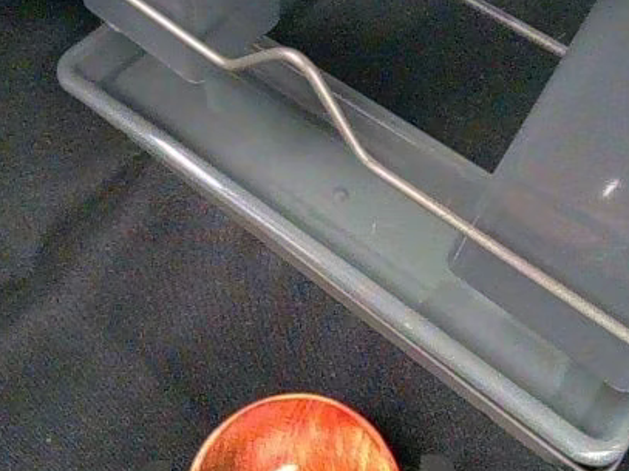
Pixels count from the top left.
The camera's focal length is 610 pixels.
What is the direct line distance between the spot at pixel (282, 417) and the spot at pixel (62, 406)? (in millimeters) around 75 mm
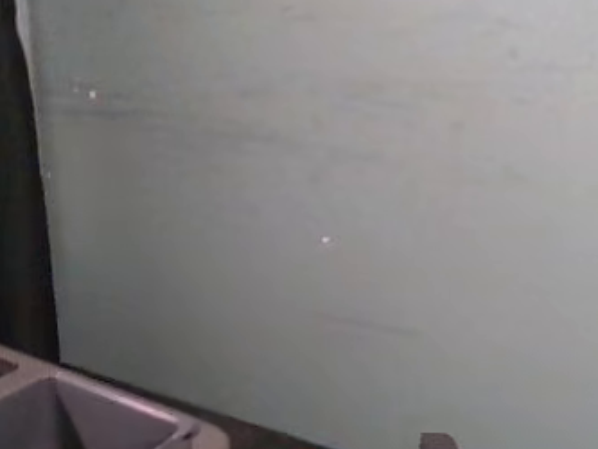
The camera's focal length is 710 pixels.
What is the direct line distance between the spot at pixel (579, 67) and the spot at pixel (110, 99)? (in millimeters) around 529 mm
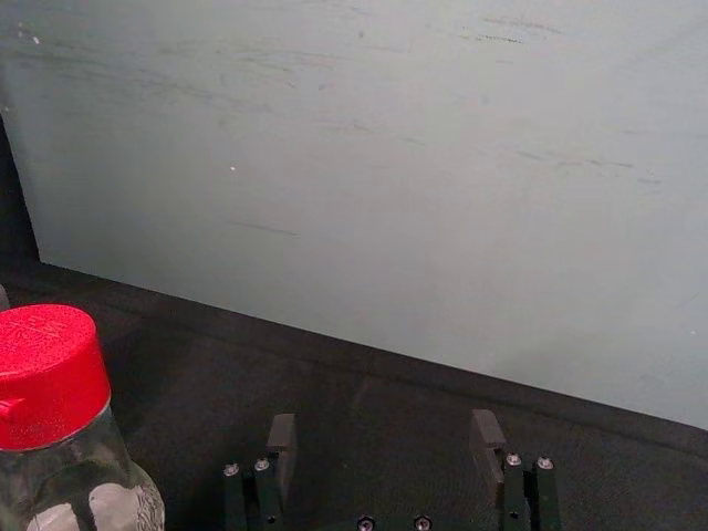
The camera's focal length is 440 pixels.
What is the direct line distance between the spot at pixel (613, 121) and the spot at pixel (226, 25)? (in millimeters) around 512 mm
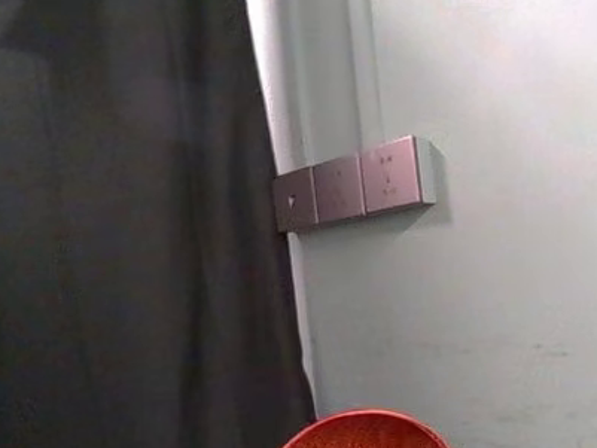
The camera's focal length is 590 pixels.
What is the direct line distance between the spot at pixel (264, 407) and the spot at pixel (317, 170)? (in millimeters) around 366 mm
